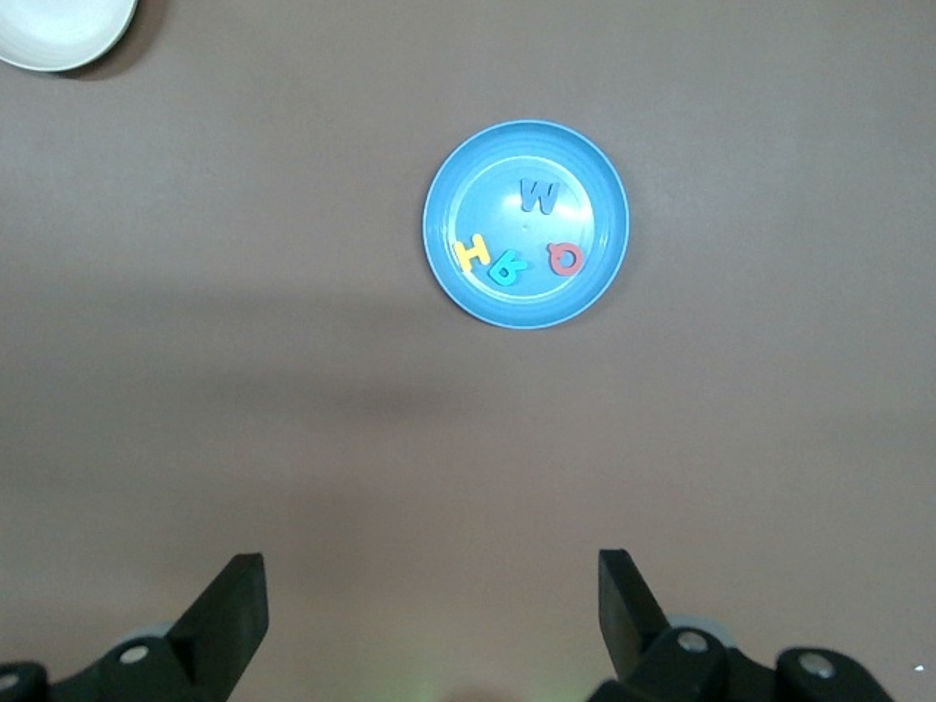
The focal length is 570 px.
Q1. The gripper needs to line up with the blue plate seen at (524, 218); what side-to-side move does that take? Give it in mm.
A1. right by 67 mm

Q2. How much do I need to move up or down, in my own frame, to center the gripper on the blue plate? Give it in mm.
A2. up by 146 mm

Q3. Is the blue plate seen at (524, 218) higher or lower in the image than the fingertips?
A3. higher

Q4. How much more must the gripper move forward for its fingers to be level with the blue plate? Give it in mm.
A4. about 417 mm

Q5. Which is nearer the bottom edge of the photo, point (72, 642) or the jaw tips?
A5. point (72, 642)

